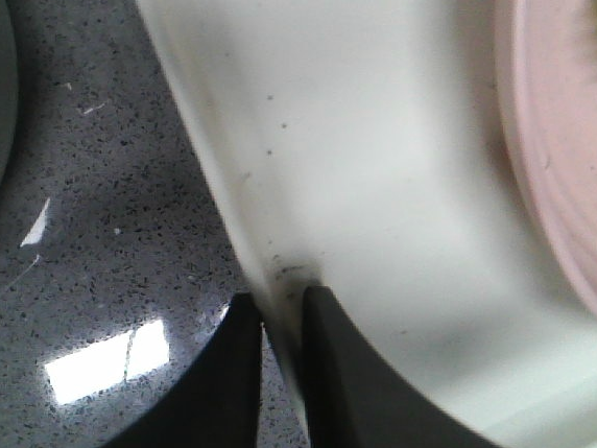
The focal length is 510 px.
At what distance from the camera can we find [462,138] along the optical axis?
13.4cm

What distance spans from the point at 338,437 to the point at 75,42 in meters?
0.224

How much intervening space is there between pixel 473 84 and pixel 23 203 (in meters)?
0.200

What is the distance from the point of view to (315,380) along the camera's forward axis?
0.325ft

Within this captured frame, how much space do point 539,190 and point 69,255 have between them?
19.9 cm

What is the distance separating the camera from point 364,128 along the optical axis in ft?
0.420

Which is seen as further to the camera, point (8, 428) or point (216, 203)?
point (8, 428)

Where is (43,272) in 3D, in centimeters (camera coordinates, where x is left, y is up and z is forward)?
(11.7, -2.2, 23.7)

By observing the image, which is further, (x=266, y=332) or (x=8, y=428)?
(x=8, y=428)

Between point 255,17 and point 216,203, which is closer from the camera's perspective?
point 255,17

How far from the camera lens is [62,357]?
0.788 ft

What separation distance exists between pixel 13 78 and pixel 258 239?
0.514 feet

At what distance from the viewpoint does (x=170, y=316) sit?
0.816 ft

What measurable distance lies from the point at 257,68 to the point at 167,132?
0.435ft

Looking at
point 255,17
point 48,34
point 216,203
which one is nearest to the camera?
point 255,17

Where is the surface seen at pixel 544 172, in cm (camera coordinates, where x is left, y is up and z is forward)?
(-6.3, 1.3, 13.4)

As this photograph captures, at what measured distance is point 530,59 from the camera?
127 millimetres

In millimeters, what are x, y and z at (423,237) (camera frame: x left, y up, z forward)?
(-31, -3, 130)

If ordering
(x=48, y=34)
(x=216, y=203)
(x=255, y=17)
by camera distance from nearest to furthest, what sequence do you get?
(x=255, y=17) → (x=216, y=203) → (x=48, y=34)

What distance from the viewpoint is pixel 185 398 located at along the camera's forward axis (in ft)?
0.249

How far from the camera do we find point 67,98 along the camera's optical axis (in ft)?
0.771

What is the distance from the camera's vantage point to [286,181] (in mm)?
125
